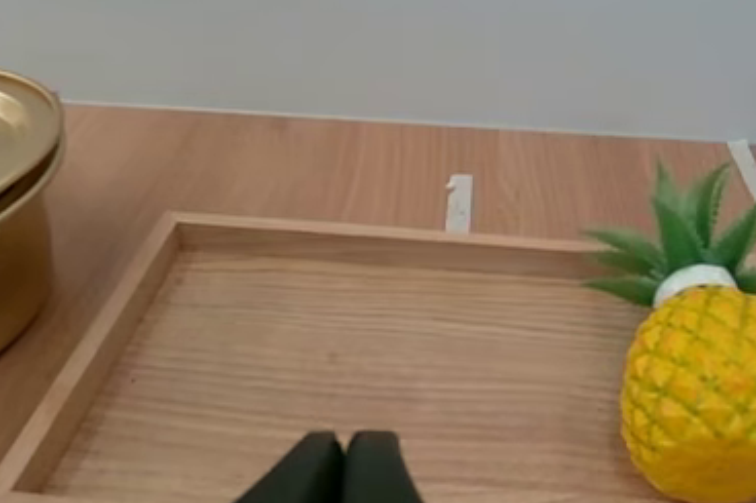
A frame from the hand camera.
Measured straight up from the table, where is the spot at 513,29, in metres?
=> 0.062
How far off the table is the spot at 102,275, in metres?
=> 0.000
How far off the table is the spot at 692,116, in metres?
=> 0.015
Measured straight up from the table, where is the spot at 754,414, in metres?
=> 0.059
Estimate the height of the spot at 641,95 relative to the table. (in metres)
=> 0.026
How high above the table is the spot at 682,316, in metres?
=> 0.063
